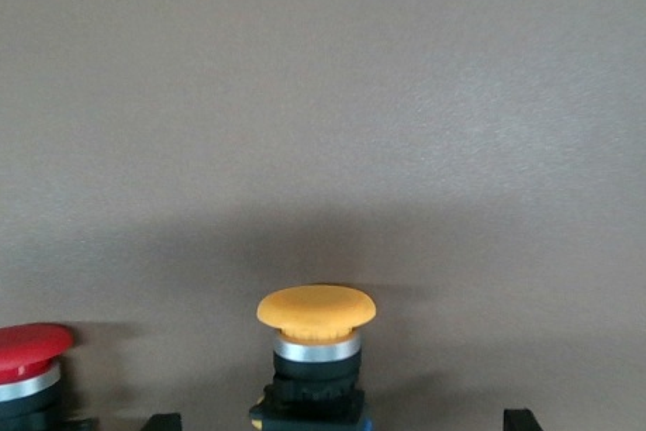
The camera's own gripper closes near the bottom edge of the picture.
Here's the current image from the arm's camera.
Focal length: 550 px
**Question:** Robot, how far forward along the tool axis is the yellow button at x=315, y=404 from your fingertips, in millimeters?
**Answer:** Still 18 mm.

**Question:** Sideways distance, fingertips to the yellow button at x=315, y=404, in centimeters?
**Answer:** Approximately 1.0 cm to the left.

